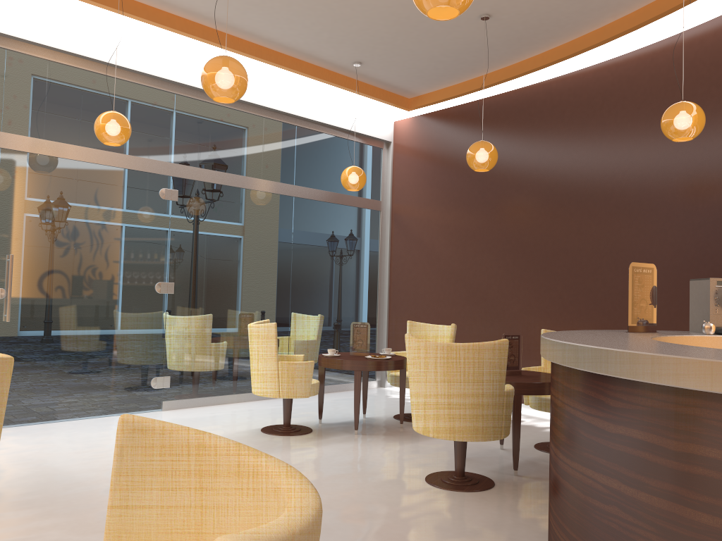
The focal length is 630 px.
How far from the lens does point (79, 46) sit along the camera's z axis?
597 cm

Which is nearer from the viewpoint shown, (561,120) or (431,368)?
(431,368)

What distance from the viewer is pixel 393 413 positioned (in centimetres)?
688

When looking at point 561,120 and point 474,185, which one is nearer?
point 561,120

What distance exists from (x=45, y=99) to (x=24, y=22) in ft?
2.22

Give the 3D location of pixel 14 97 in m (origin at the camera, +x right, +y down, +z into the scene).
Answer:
(-3.14, -1.57, 5.66)

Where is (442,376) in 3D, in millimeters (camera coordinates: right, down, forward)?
(528, 688, 4056)

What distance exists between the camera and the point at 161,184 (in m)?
6.62

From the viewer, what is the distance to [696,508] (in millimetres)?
1970

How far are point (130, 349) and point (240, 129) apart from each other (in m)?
2.78

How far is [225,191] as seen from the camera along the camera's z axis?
23.5 ft

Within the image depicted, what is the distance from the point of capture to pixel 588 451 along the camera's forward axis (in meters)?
2.45

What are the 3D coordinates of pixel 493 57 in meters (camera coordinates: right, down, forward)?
(1.49, -2.39, 7.02)

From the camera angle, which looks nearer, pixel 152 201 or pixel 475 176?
pixel 152 201

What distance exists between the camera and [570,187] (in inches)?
268

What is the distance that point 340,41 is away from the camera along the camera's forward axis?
22.0ft

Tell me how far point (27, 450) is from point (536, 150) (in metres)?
5.86

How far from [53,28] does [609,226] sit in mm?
5718

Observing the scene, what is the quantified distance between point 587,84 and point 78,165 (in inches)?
208

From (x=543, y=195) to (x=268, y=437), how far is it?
13.2 feet

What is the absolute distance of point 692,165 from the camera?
5.61 meters

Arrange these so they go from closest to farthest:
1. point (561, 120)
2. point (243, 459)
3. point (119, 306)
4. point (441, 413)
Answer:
point (243, 459)
point (441, 413)
point (119, 306)
point (561, 120)

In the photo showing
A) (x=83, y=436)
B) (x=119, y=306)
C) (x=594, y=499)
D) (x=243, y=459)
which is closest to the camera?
(x=243, y=459)
